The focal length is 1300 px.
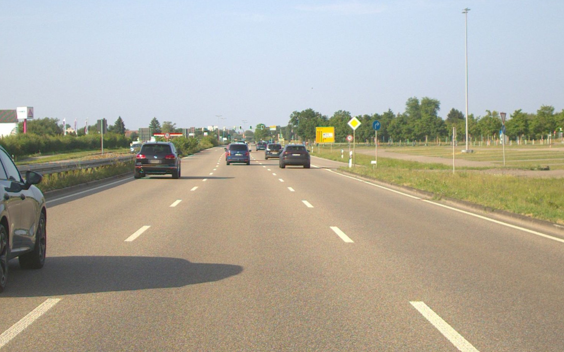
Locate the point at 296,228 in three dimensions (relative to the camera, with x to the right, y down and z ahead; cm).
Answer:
(27, 96, 2396)

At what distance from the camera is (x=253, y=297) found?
1319cm

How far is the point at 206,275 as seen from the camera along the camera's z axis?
1544 centimetres

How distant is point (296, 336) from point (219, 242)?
9.93m

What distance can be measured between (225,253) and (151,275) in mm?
3164

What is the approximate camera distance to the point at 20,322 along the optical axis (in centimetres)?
1120

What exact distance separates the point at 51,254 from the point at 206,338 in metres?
8.23

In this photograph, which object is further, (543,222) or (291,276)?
(543,222)

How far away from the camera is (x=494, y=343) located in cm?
1025

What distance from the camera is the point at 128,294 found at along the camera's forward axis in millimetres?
13269

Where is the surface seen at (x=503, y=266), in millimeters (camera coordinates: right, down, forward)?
(2854, 1157, 16867)

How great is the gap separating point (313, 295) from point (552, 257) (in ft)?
19.4

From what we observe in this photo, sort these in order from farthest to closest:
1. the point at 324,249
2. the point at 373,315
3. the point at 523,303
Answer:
the point at 324,249, the point at 523,303, the point at 373,315

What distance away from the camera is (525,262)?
17.6 m

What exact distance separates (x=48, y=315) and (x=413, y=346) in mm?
3506

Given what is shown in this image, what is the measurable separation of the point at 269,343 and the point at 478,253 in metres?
9.42

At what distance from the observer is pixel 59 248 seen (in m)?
18.9

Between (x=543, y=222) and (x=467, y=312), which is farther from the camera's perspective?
(x=543, y=222)

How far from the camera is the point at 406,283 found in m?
14.6

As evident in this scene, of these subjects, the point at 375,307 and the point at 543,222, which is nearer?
the point at 375,307

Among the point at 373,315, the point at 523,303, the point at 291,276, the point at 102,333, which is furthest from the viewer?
the point at 291,276

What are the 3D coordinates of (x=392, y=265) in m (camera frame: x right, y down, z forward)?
(1.43, 1.16, 16.89)

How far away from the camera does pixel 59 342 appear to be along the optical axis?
1015 cm
